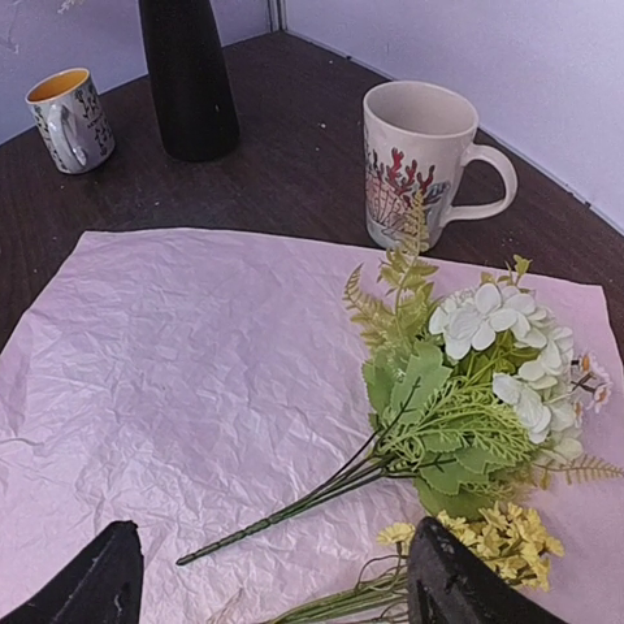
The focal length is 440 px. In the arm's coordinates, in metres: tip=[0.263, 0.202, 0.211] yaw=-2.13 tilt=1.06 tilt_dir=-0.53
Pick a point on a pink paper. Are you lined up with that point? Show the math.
Pink paper: pixel (168, 390)
Going straight down, the gripper lands at: (292, 578)
Offset right in the image ≈ -0.091 m
Offset up in the image ≈ 0.139 m
Image right, in the arm's axes = (cos(yaw), sin(yaw)) = (cos(-2.13), sin(-2.13)) = (-0.531, -0.848)
Image up, in the arm's axes = (-sin(yaw), cos(yaw)) = (0.848, -0.531)
Move = offset right * image right + offset up * image up = -0.091 * (-0.531, -0.848) + 0.139 * (0.848, -0.531) = (0.166, 0.003) m
Target = tip + move = (0.263, 0.202) + (0.166, 0.003) = (0.429, 0.205) m
Distance to move = sqrt(0.166^2 + 0.003^2) = 0.166 m
Lined up (within 0.02 m)? 0.166 >= 0.02, so no
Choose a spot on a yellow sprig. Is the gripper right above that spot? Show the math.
Yellow sprig: pixel (493, 533)
Going straight down, the gripper lands at: (292, 578)
Offset right in the image ≈ 0.121 m
Offset up in the image ≈ 0.010 m
Image right, in the arm's axes = (cos(yaw), sin(yaw)) = (cos(-2.13), sin(-2.13)) = (-0.531, -0.848)
Image up, in the arm's axes = (-sin(yaw), cos(yaw)) = (0.848, -0.531)
Move = offset right * image right + offset up * image up = 0.121 * (-0.531, -0.848) + 0.010 * (0.848, -0.531) = (-0.056, -0.108) m
Target = tip + move = (0.263, 0.202) + (-0.056, -0.108) = (0.207, 0.094) m
Distance to move = sqrt((-0.056)^2 + (-0.108)^2) = 0.122 m
Lined up (within 0.02 m)? 0.122 >= 0.02, so no
